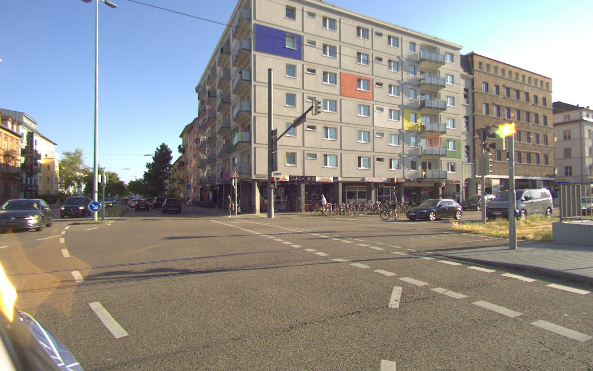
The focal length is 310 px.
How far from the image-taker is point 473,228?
12928mm

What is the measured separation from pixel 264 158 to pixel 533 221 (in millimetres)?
20007

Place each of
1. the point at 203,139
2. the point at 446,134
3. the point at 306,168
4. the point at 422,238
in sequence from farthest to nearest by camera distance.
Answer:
the point at 203,139 → the point at 446,134 → the point at 306,168 → the point at 422,238

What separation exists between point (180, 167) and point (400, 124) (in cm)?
5533

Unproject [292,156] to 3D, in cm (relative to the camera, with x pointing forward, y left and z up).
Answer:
(3005, -9, 264)

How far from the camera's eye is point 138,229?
14400 mm

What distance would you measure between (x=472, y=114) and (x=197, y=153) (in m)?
43.9

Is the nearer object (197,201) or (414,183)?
(414,183)

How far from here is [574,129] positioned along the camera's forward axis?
5809 cm

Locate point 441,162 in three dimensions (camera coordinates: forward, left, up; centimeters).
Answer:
(3889, -1889, 271)

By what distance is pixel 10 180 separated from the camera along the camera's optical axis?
5143 centimetres

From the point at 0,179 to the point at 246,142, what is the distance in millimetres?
49065

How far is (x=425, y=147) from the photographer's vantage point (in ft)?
127

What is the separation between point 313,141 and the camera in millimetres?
30866

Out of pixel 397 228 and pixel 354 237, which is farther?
pixel 397 228

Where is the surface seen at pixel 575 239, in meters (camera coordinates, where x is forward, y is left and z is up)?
(8.87, -8.17, -1.53)

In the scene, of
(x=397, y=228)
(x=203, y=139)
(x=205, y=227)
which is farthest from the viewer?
(x=203, y=139)

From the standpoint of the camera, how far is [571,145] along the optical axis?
192 feet

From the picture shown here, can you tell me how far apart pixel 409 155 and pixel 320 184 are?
1149 centimetres

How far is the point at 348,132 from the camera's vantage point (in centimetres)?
3275

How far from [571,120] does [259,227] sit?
71123 mm

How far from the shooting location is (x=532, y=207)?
18.8 metres

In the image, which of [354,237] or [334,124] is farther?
[334,124]
